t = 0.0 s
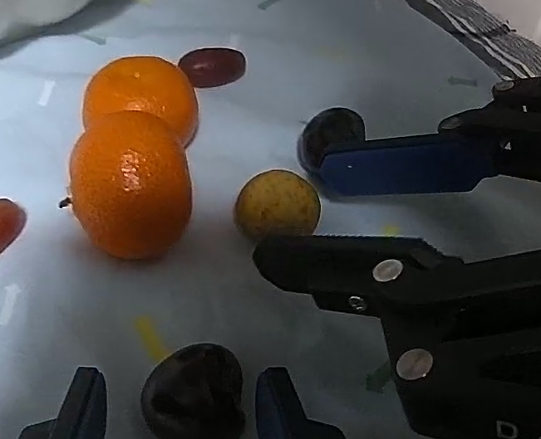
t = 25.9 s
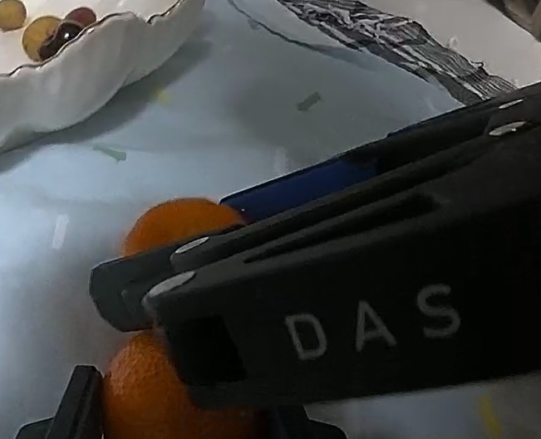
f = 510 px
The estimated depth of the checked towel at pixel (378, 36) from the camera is 34.4 cm.
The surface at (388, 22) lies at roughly 35.6 cm from the camera.
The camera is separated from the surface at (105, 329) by 15.0 cm.
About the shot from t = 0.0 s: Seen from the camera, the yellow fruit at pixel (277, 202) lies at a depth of 16.3 cm.
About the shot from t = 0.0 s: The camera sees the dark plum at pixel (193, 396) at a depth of 11.9 cm.
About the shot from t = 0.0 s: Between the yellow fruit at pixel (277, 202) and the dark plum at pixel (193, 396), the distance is 6.9 cm.
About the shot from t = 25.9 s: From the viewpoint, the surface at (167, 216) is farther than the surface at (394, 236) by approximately 9.3 cm.
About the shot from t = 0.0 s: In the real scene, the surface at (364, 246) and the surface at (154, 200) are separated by 6.0 cm, point to point.
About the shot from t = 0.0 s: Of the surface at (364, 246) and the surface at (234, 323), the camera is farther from the surface at (234, 323).
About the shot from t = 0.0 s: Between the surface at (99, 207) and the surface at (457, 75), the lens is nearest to the surface at (99, 207).
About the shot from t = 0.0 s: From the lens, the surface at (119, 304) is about 15.1 cm away.
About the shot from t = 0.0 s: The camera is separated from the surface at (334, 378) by 14.2 cm.
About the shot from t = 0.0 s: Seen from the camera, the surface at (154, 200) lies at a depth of 14.2 cm.
